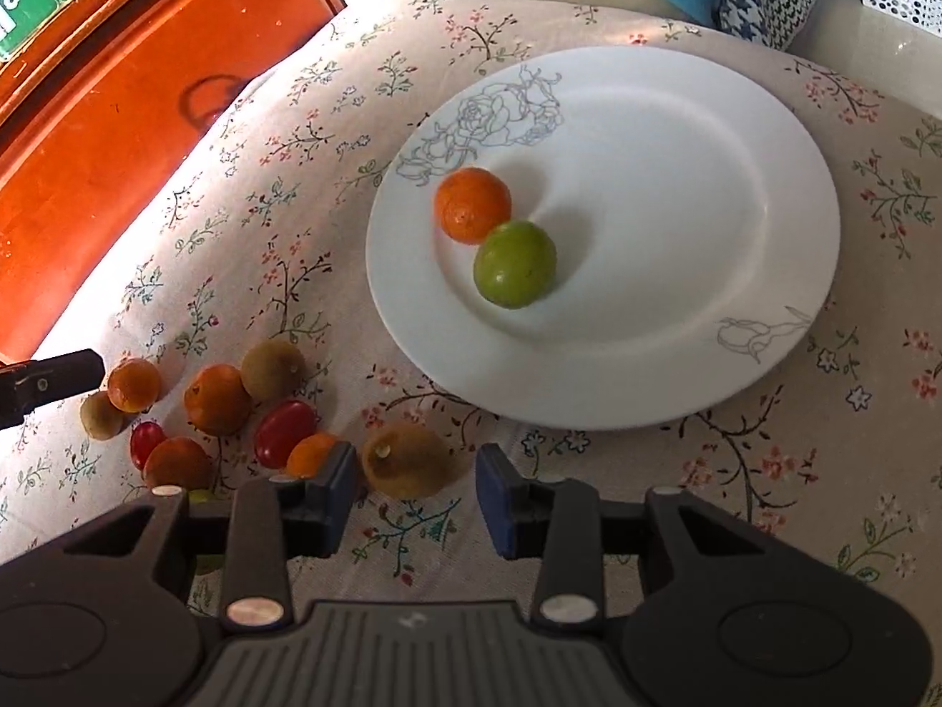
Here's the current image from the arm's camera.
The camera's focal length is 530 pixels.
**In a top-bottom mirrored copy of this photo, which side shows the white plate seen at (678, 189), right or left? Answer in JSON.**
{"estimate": "right"}

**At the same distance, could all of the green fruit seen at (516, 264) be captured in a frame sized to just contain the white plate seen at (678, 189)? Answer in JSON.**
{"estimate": "yes"}

